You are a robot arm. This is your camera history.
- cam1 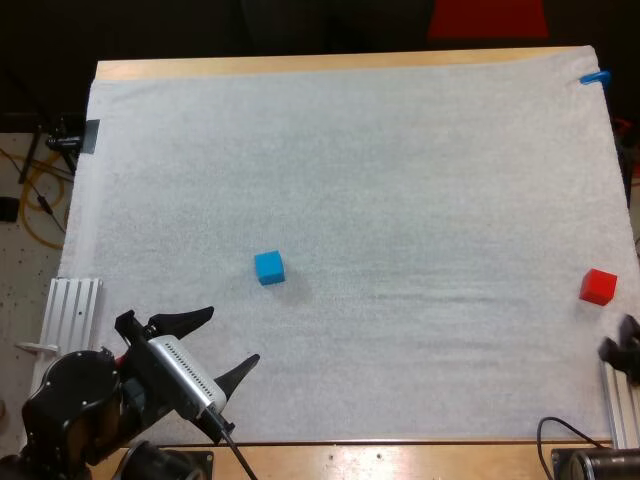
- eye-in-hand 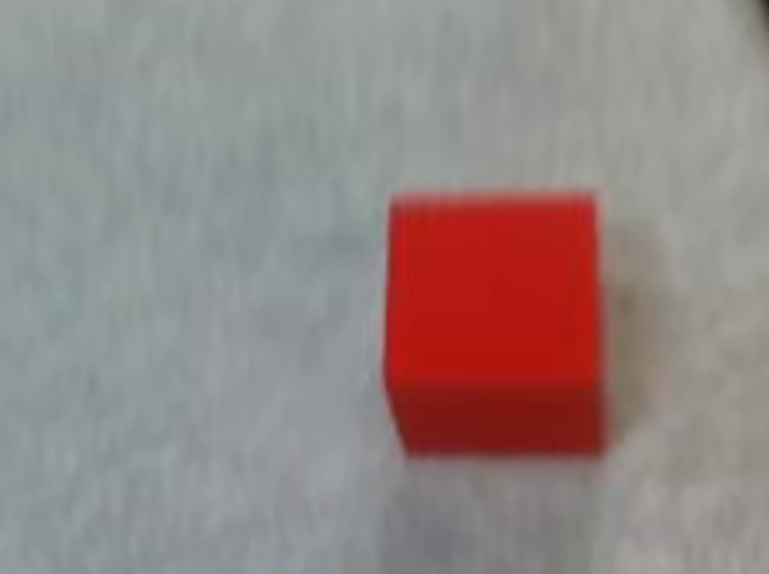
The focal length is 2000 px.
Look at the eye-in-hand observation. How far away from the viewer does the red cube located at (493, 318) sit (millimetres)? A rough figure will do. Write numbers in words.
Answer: three hundred one millimetres
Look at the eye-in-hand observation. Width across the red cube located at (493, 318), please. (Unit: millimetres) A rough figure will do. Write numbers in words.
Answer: thirty-two millimetres
